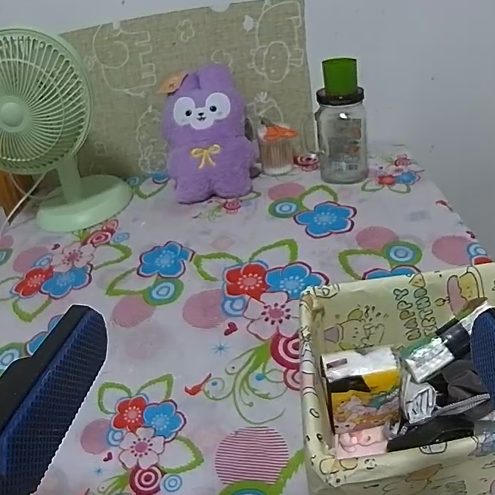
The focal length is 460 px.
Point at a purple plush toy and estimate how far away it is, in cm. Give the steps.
Pixel: (210, 154)
Edges: (165, 138), (243, 128)
Apparent size = √((243 − 165)² + (138 − 128)²) = 79 px
True size ≈ 12.6 cm
Distance from the camera = focal length × true size / apparent size = 460 × 12.6 / 79 = 73.4 cm
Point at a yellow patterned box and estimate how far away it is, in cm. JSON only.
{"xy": [391, 311], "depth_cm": 34.3}
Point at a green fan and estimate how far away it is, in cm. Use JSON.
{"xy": [22, 101], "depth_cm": 52.4}
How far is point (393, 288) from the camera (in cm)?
33.7
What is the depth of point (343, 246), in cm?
55.8
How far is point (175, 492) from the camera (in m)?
0.280
